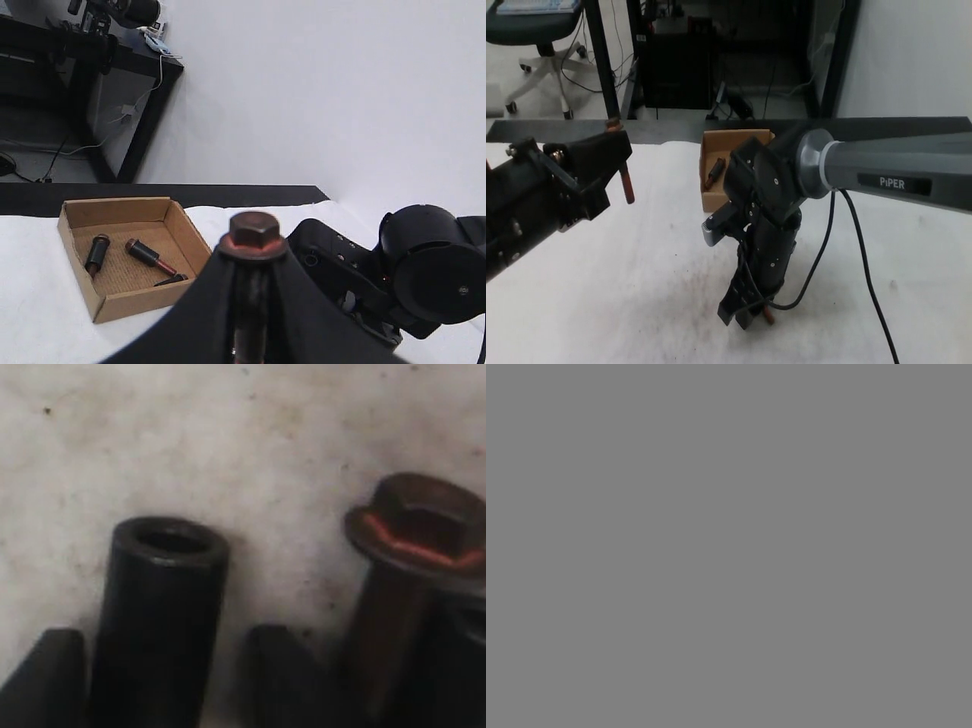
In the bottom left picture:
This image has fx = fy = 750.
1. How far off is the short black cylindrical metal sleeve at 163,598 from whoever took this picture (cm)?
Around 10.3 centimeters.
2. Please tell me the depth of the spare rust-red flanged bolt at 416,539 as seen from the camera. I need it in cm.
Around 9.8 centimeters.
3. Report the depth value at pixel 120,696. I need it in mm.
Around 109 millimeters.
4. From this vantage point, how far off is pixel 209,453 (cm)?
Around 11.1 centimeters.
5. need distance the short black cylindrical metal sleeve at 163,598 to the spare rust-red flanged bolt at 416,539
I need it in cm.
Around 3.4 centimeters.
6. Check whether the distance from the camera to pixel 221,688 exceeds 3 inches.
Yes.
